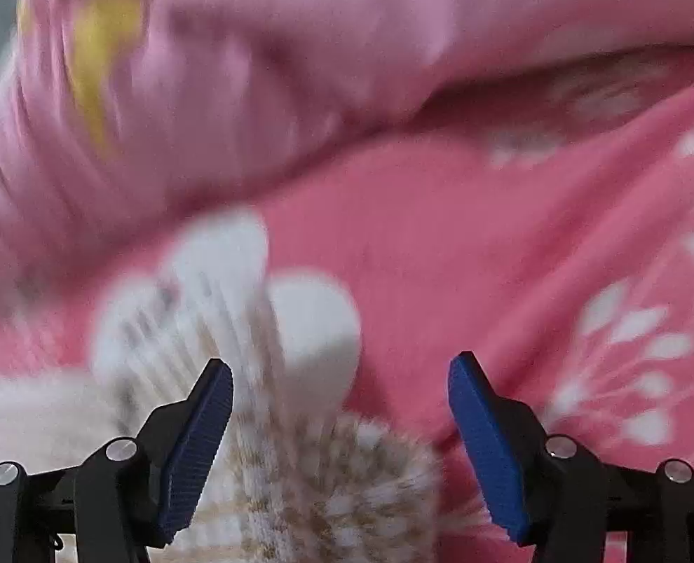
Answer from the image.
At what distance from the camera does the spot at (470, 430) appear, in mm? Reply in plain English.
The distance from the camera to the spot at (470, 430) is 105 mm.
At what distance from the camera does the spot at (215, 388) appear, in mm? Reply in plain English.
The distance from the camera to the spot at (215, 388) is 108 mm.
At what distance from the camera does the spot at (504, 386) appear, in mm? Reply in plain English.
The distance from the camera to the spot at (504, 386) is 157 mm.
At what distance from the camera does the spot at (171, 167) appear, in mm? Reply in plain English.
The distance from the camera to the spot at (171, 167) is 267 mm.
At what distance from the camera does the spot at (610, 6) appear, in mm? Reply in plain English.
The distance from the camera to the spot at (610, 6) is 139 mm.
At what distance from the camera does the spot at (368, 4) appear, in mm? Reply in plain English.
The distance from the camera to the spot at (368, 4) is 165 mm.
